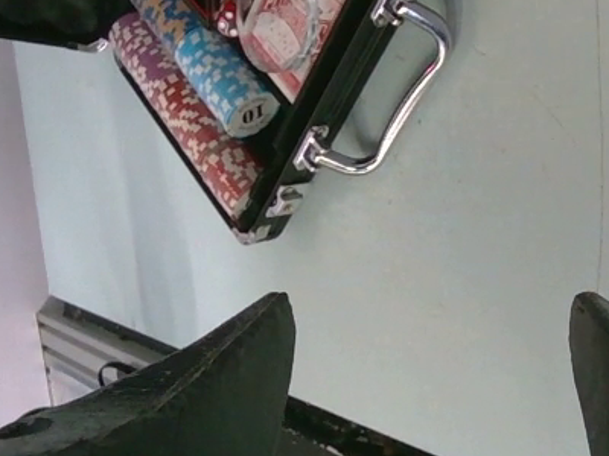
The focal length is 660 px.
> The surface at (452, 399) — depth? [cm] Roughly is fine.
approximately 38 centimeters
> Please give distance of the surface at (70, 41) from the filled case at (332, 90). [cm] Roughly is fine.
approximately 26 centimeters
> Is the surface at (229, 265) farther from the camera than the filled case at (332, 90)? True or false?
true
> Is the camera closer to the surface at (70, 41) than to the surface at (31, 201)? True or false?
true
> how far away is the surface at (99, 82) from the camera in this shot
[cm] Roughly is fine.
approximately 64 centimeters
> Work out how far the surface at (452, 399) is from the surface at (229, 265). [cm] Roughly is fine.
approximately 22 centimeters
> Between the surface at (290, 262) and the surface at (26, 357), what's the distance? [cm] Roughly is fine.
approximately 52 centimeters
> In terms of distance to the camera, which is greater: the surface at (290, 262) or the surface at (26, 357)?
the surface at (26, 357)
